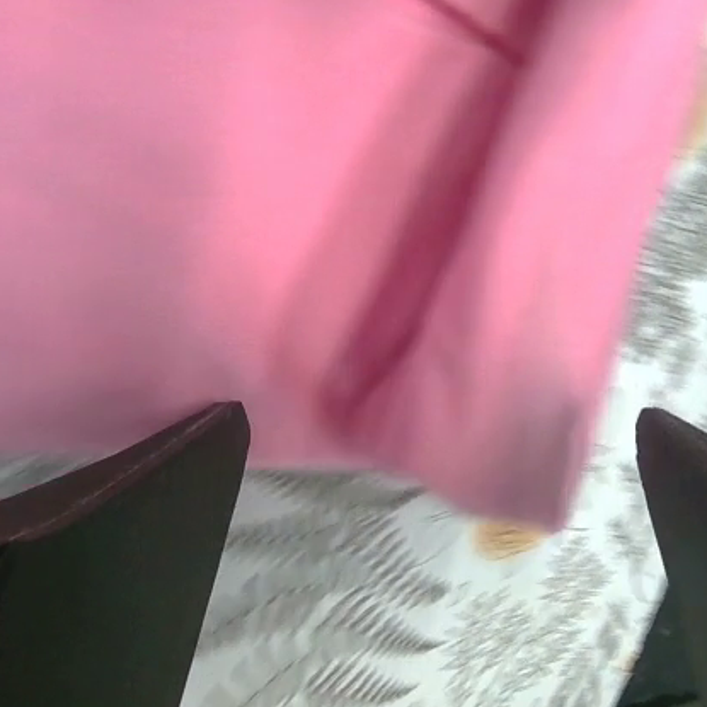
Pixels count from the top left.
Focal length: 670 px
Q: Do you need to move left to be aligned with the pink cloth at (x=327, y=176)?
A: yes
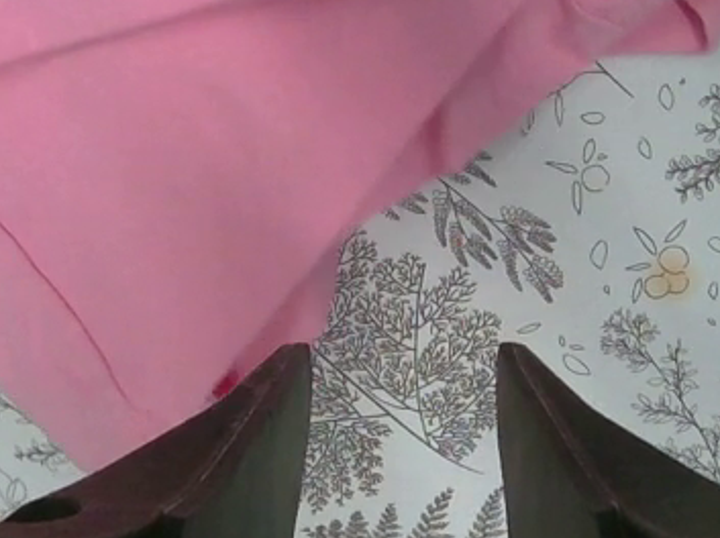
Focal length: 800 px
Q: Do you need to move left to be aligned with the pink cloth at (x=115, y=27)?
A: yes
